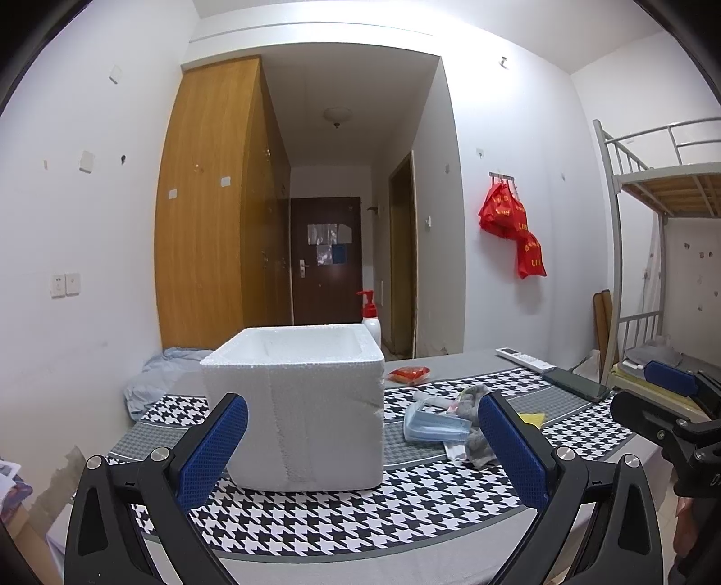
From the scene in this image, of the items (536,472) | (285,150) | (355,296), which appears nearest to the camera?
(536,472)

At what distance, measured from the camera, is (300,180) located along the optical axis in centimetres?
375.2

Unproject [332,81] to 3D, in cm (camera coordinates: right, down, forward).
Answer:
(-25.0, -191.0, 168.3)

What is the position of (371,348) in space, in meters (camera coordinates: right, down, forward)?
(0.009, 0.036, 0.285)

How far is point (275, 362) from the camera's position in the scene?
0.781 ft

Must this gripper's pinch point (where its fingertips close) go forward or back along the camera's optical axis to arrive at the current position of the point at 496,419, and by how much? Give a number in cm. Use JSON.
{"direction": "back", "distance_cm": 3.9}

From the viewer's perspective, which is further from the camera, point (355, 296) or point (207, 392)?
point (355, 296)

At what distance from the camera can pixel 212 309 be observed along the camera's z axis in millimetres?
1433

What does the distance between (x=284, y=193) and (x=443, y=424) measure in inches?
135.25

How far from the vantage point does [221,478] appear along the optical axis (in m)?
0.269

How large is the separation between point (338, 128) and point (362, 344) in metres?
3.102

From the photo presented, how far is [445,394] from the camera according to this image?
1.670ft

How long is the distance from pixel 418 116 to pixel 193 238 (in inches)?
77.75

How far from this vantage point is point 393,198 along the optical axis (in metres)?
2.873

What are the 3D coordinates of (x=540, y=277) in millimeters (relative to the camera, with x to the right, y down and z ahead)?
(1219, -246, 1607)

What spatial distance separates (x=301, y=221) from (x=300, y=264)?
0.643 m

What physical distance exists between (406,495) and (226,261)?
58.64 inches

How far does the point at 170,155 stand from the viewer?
3.996 ft

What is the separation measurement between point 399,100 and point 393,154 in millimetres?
756

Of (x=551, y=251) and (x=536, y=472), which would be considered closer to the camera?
(x=536, y=472)

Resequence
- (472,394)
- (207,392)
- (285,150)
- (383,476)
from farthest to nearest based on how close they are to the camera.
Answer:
(285,150)
(472,394)
(383,476)
(207,392)

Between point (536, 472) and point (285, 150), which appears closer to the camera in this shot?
point (536, 472)

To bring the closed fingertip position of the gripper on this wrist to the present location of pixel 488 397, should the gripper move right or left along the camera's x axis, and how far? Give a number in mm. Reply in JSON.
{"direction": "right", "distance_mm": 51}

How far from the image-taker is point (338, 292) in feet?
13.384

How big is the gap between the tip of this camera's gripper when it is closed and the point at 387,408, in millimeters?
368

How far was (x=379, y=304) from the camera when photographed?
3754 millimetres

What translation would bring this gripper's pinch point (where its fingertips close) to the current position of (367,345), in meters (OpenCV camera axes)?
(0.005, -0.001, 0.164)
